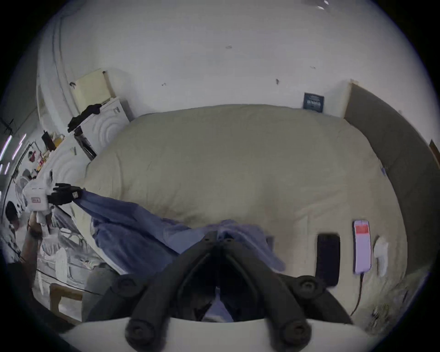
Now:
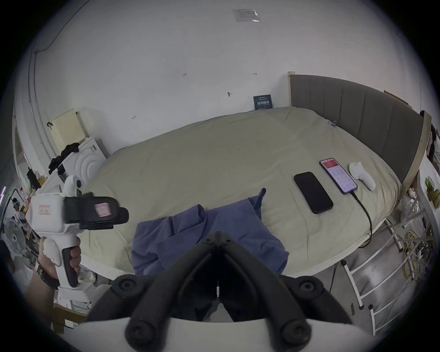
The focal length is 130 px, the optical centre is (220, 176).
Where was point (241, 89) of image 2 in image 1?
[293, 81]
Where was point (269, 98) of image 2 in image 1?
[322, 100]
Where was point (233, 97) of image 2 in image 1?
[281, 86]
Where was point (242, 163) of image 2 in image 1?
[270, 191]
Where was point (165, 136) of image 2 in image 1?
[194, 113]
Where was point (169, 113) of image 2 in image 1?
[204, 87]
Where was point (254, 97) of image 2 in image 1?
[305, 94]
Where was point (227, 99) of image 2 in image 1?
[274, 87]
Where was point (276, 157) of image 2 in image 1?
[311, 197]
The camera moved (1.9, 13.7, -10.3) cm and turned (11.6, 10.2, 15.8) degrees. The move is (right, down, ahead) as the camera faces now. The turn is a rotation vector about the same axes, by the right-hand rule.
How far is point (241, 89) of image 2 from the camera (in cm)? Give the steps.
In image 1: (293, 81)
Lens distortion: too large to triangulate
Estimated depth ≈ 100.1 cm
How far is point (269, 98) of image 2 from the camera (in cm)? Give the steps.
In image 1: (322, 100)
Lens distortion: too large to triangulate
Estimated depth ≈ 104.4 cm
